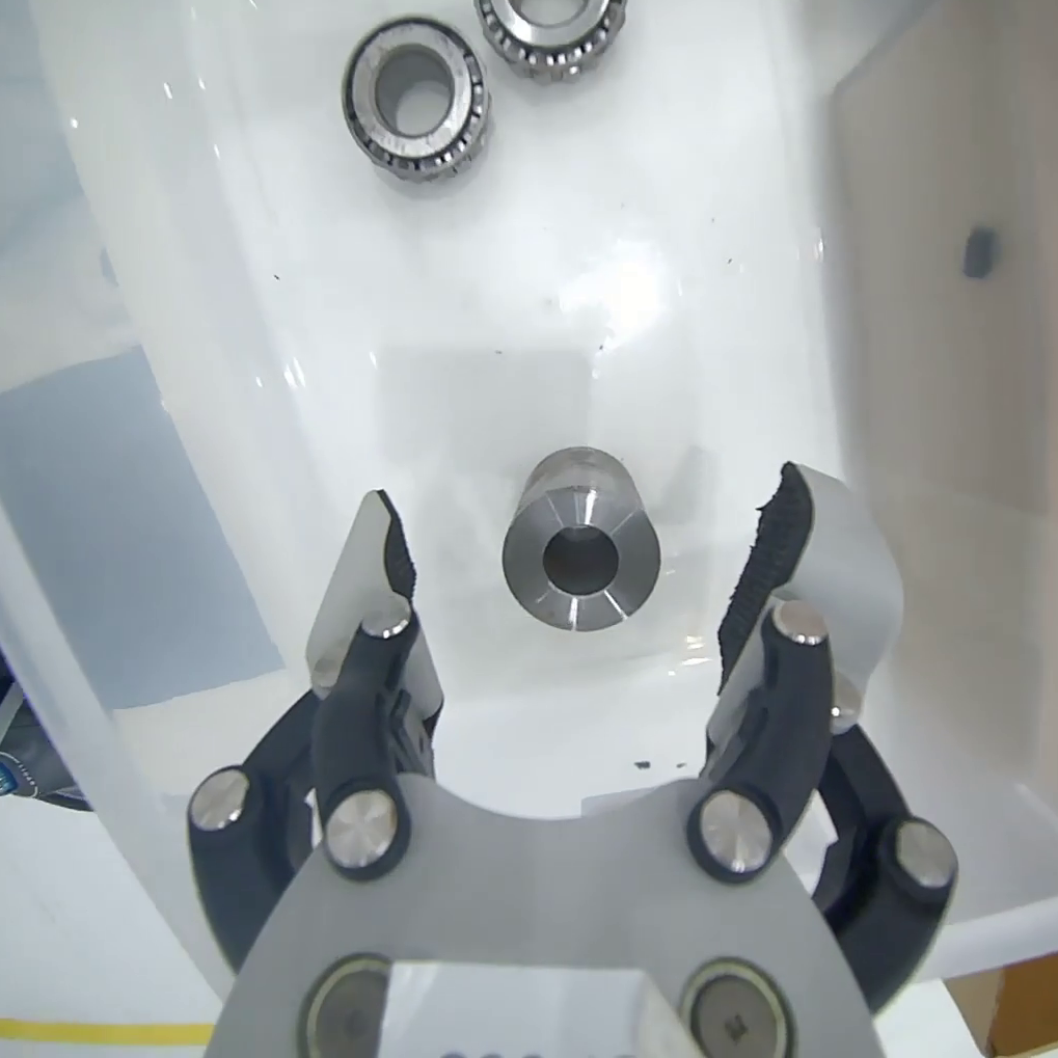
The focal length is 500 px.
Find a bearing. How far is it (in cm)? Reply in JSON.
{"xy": [405, 58], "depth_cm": 12.1}
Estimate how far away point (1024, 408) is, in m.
0.093
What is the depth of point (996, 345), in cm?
9.6
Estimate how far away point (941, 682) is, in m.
0.139
